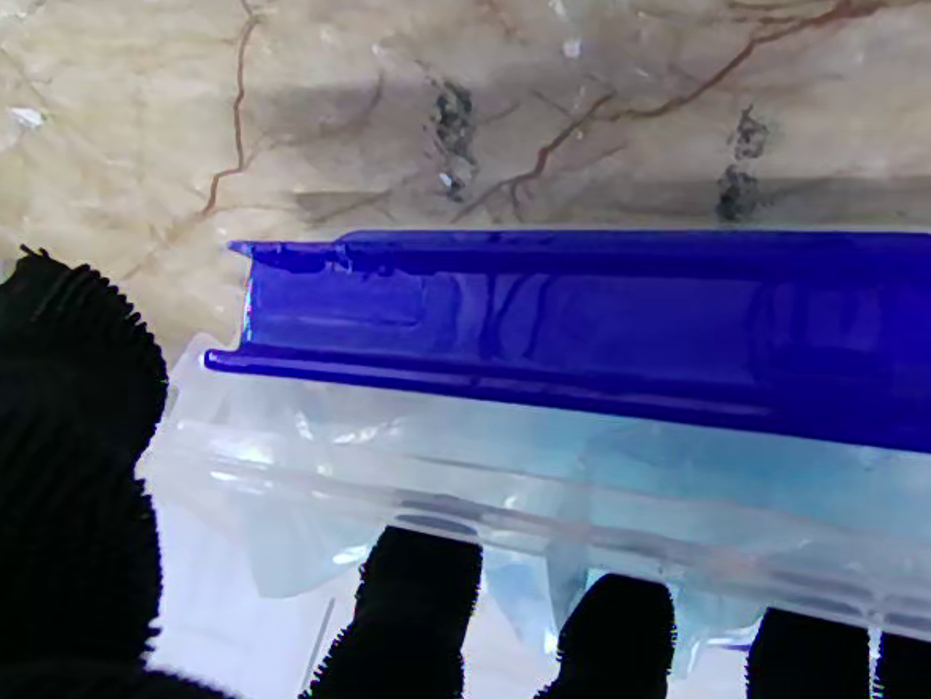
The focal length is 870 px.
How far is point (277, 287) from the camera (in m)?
0.163
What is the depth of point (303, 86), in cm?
16.3
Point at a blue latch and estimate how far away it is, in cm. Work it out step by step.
Position in the image: (695, 341)
Edge pixels: (674, 421), (693, 231)
Size in pixels = sqrt((693 - 674)^2 + (421 - 231)^2) = 191 px
Real size ≈ 2.8 cm
Distance = focal length * real size / size in pixels = 870 * 2.8 / 191 = 12.8 cm
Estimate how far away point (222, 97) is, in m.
0.175
